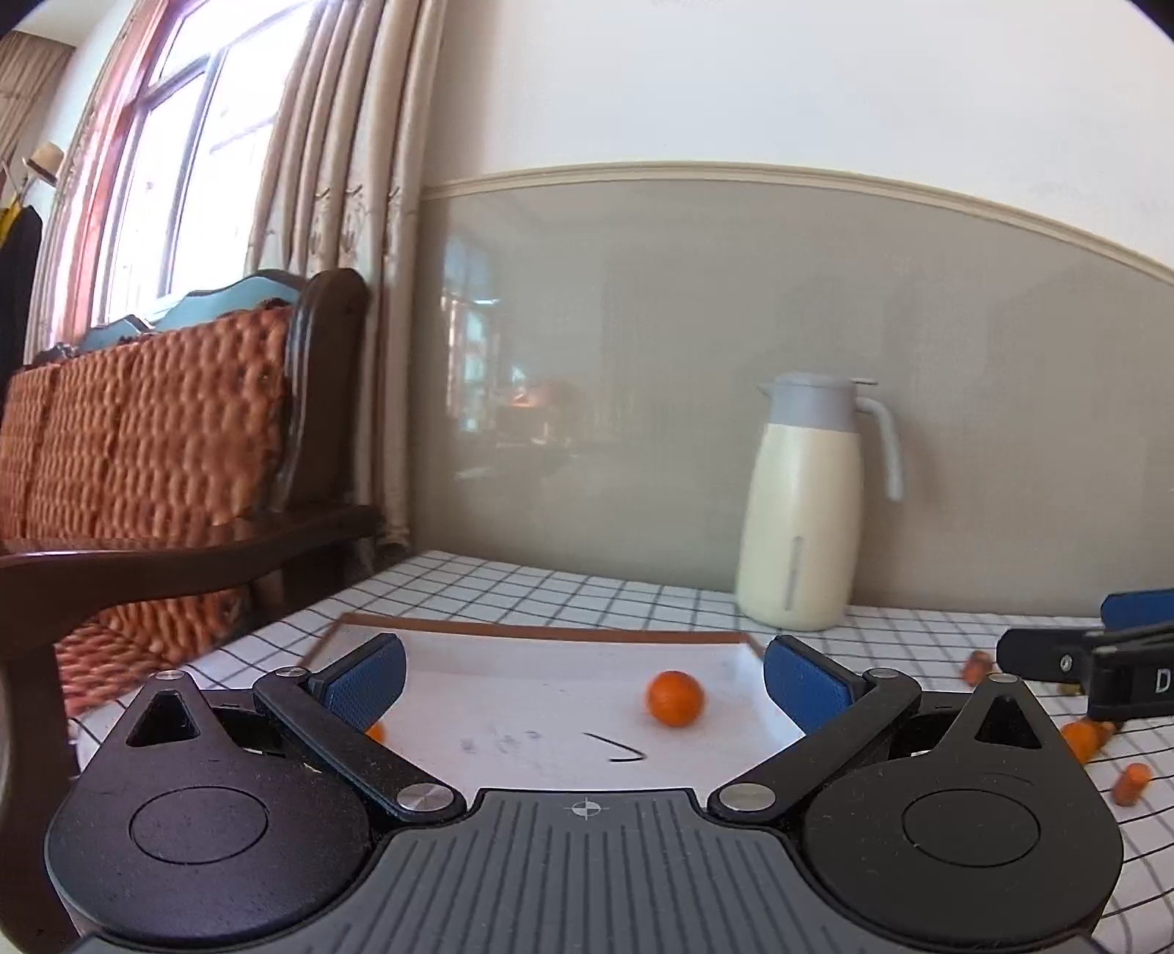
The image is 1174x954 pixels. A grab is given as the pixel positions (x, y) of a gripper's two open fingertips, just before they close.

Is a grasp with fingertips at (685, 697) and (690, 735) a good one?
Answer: Yes

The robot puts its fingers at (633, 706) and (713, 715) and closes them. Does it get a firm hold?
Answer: Yes

